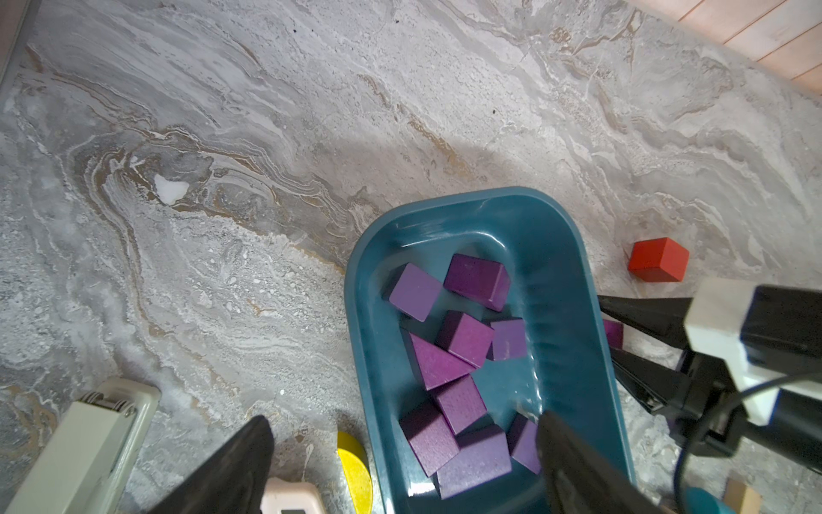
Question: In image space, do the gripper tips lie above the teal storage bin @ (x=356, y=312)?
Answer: no

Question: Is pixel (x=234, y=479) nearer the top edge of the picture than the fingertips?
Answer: no

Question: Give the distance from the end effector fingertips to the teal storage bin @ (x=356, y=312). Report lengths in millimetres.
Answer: around 74 mm

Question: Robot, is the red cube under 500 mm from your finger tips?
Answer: yes

